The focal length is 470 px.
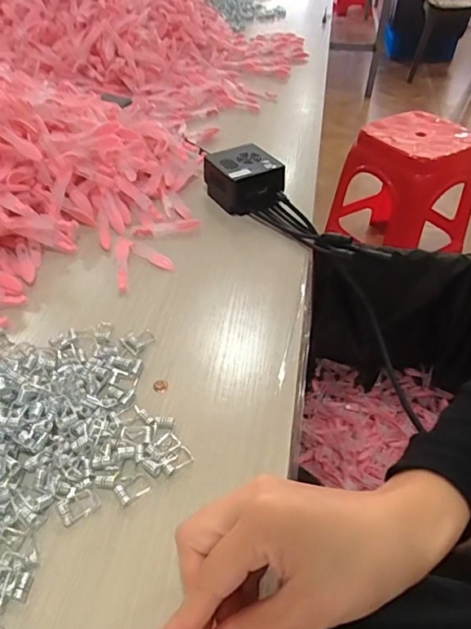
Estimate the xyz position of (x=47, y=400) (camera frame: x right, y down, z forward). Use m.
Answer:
(-0.139, 0.064, 0.349)

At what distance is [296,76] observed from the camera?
91.9cm

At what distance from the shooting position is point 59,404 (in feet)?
1.147

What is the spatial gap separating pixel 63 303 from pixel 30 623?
10.63 inches

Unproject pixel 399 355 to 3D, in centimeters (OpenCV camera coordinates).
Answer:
(43.8, 10.8, 128.1)

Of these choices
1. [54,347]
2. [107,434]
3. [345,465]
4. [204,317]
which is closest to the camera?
[107,434]

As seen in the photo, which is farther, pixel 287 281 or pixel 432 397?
pixel 432 397

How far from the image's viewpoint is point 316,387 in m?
1.226

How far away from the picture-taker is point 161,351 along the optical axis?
409mm

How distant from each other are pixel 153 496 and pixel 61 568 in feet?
0.220

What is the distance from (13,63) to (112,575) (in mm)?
804

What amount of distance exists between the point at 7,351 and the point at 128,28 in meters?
0.688

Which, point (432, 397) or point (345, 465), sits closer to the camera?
point (345, 465)

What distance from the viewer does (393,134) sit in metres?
1.406

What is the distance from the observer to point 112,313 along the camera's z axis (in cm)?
44.0

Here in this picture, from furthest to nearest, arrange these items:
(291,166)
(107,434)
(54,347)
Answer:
(291,166)
(54,347)
(107,434)

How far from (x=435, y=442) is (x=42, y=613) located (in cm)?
23.8

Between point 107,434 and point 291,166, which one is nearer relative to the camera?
point 107,434

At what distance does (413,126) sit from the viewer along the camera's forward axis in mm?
1410

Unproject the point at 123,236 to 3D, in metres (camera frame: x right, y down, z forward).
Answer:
(-0.125, -0.086, 0.521)

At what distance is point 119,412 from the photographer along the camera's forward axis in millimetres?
358

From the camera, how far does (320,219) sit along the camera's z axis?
1967mm

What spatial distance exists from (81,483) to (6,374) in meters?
0.109
